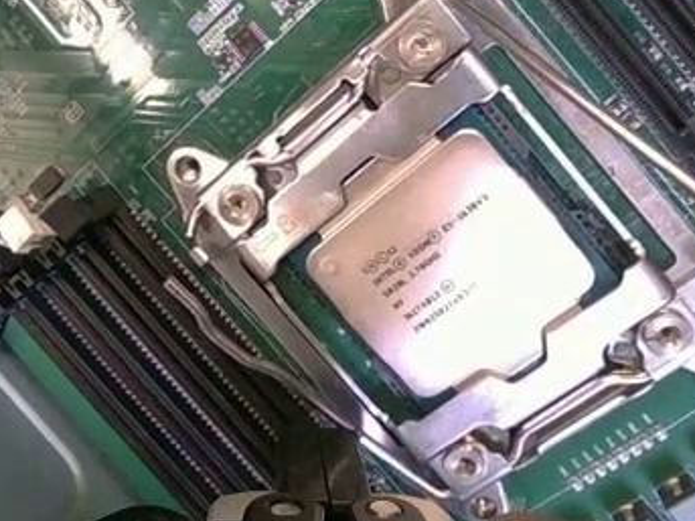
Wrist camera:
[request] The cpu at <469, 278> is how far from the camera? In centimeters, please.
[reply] Estimated at 15 centimeters.
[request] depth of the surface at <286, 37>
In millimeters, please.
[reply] Estimated at 154 millimeters.
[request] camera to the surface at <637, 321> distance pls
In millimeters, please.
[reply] I'd say 154 millimeters.
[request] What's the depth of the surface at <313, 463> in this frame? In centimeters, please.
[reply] Somewhere near 13 centimeters.
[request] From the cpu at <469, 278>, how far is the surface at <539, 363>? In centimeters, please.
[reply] Straight line: 2 centimeters.
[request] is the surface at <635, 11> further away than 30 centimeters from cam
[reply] Nope
